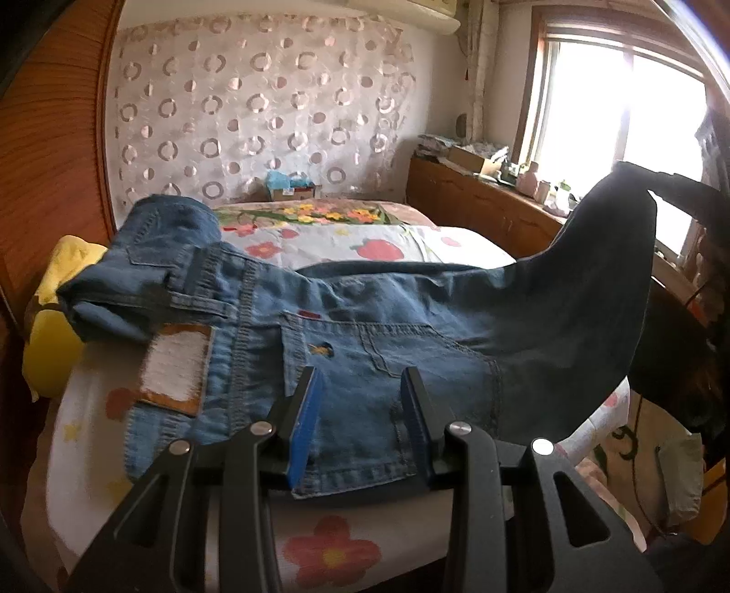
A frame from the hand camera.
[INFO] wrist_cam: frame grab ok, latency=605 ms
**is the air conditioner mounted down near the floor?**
no, it's high up on the wall

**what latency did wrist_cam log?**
605 ms

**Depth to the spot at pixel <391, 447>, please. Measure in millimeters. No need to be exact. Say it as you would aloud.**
One hundred sixty-one millimetres

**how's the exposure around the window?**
The window is blown out to white.

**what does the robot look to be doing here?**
handling or folding clothing on a bed

